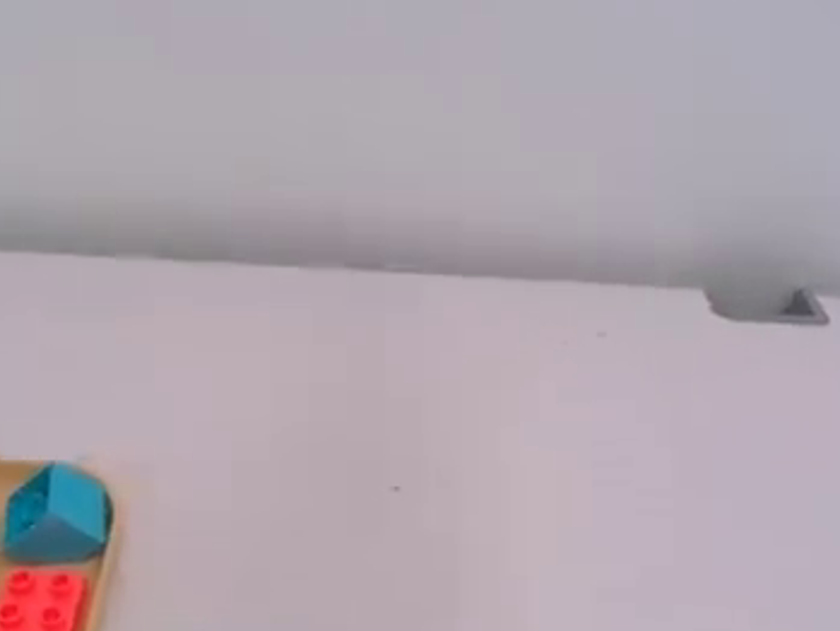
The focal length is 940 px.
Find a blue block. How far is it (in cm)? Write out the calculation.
Pixel: (58, 511)
Edges: (6, 512), (109, 512)
Size in the image = 109 - 6 = 103 px
Actual size ≈ 4.3 cm
Distance from the camera = focal length × actual size / size in the image = 940 × 4.3 / 103 = 39.2 cm
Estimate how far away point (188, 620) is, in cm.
37.9
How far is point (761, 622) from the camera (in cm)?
38.5
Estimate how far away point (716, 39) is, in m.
0.497
